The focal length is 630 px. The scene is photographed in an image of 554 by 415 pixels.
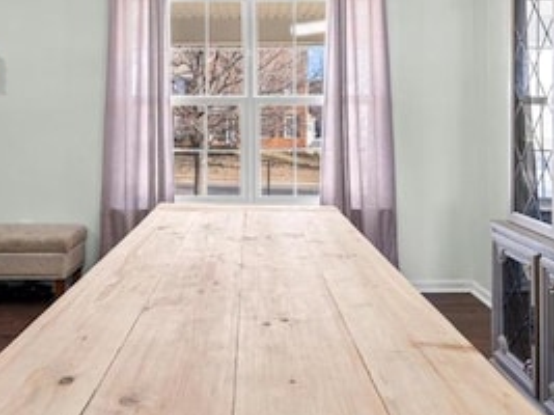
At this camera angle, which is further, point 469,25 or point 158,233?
point 469,25

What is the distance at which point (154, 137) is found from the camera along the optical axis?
4.03 m

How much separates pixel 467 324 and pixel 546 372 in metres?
1.44

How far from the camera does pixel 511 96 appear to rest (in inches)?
112

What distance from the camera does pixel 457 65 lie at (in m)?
4.20

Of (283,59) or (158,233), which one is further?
(283,59)

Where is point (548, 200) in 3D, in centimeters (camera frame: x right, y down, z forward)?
(101, -4, 241)

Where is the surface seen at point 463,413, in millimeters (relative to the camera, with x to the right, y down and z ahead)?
(204, 224, 735)

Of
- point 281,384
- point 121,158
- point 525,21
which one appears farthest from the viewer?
point 121,158

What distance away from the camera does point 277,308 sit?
114 centimetres

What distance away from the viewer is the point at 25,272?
381cm

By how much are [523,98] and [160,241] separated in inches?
69.9

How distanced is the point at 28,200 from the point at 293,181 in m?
1.83

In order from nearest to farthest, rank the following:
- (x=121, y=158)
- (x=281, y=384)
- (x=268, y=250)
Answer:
(x=281, y=384) < (x=268, y=250) < (x=121, y=158)

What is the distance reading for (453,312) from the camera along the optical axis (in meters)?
3.94

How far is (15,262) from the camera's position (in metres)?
3.81

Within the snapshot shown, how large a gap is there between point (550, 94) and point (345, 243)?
47.2 inches

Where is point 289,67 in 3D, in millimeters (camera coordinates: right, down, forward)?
(81, -977, 4268)

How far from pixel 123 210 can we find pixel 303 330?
10.6 feet

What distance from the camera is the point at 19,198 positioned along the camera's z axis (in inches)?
166

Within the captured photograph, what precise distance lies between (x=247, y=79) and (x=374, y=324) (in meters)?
3.41

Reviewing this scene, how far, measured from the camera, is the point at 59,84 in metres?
4.14

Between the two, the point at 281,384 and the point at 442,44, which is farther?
the point at 442,44
